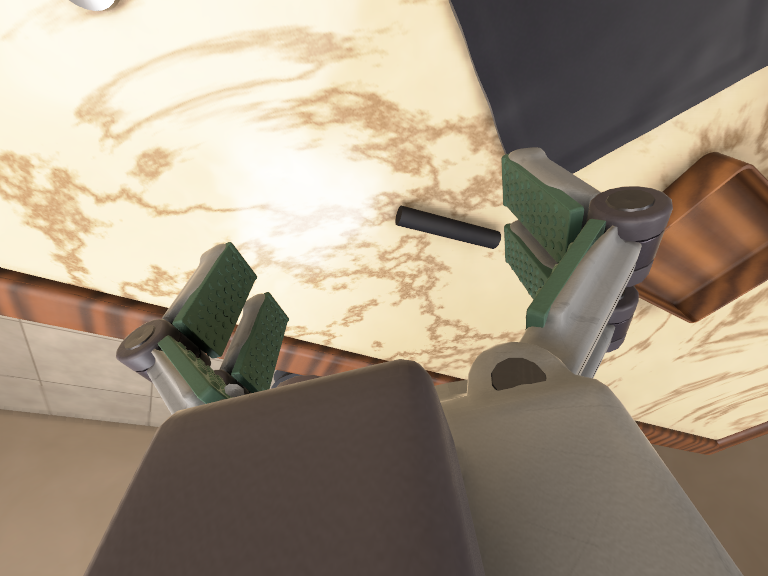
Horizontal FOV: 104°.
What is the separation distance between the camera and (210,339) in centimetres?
10.2

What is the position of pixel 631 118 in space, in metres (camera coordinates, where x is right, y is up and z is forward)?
(0.191, 0.131, 0.233)

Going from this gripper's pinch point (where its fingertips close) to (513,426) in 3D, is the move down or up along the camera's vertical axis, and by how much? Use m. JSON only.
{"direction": "down", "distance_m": 0.036}

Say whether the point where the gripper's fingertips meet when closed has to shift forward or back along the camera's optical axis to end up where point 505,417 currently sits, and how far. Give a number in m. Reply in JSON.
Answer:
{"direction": "back", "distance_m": 0.092}

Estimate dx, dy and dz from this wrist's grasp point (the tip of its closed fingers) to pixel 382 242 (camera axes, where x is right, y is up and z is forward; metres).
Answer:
(0.002, 0.028, 0.159)

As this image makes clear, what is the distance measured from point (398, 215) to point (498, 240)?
0.323 feet

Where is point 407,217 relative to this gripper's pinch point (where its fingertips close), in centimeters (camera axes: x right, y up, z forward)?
(2.4, 4.4, 12.4)

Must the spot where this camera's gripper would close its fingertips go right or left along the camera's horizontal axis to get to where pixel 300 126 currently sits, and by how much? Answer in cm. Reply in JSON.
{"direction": "left", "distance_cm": 5.8}

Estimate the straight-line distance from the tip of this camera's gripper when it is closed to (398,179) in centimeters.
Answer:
14.1

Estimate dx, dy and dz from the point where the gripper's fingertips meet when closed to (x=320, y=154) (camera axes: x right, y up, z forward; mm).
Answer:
(-46, 88, 100)

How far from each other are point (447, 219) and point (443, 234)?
0.045 ft

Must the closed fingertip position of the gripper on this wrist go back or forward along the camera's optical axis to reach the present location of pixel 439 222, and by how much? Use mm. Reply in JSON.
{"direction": "forward", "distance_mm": 132}

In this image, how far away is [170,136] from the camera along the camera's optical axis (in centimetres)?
21.9

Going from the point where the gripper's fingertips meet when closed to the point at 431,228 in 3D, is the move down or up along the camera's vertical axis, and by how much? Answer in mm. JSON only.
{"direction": "up", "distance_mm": 36}

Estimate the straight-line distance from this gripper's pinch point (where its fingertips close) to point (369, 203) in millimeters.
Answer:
144

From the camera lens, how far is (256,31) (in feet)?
0.606

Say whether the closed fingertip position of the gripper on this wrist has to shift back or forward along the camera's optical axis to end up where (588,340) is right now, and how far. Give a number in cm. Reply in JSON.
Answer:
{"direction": "back", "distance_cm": 7.9}

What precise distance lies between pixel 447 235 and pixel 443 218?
0.016 meters

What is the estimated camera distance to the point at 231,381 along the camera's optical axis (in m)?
0.113

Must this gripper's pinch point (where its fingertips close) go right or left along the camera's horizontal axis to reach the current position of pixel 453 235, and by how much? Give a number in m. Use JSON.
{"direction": "right", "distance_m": 0.067}
